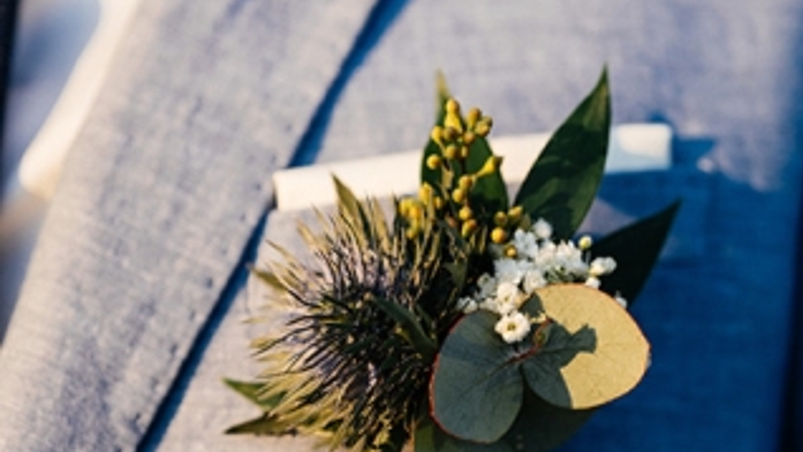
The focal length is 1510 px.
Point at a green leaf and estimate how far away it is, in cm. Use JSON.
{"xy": [571, 165], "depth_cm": 39.1}
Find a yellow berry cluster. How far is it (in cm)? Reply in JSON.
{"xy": [460, 180], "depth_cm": 36.8}
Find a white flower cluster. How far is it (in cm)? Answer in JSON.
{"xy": [531, 276], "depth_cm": 36.7}
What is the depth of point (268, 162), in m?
0.443
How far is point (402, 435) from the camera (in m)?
0.377
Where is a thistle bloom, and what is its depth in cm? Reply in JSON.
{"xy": [357, 327], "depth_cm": 35.8}
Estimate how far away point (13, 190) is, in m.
0.493
